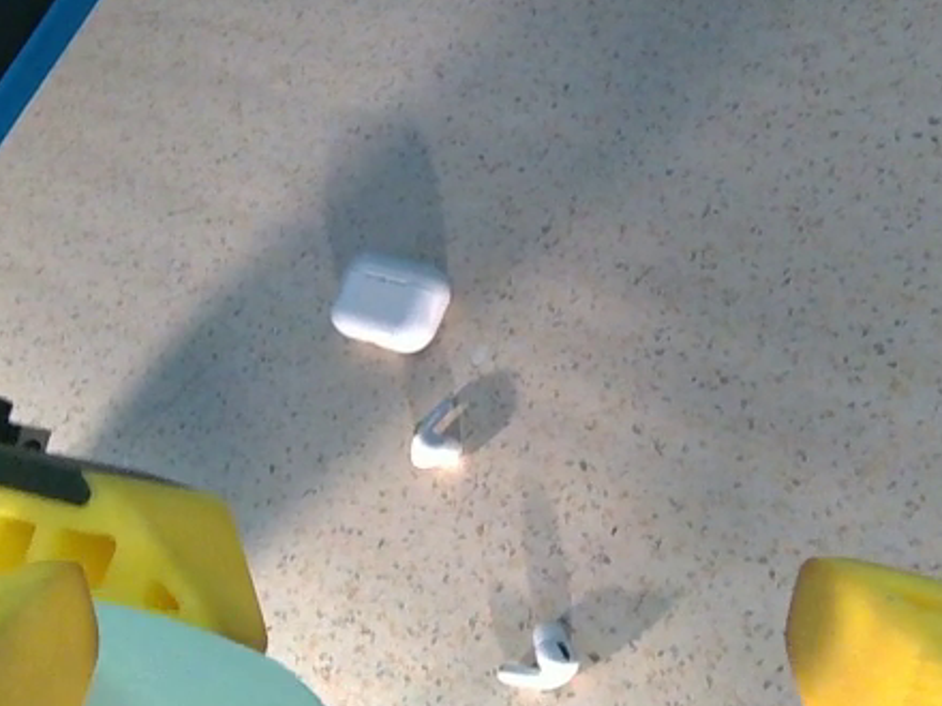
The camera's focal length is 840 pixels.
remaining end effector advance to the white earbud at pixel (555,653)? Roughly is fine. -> 15 cm
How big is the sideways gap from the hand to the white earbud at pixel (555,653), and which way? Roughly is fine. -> right by 5 cm
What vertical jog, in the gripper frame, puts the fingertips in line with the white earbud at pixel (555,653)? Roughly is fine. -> down by 19 cm
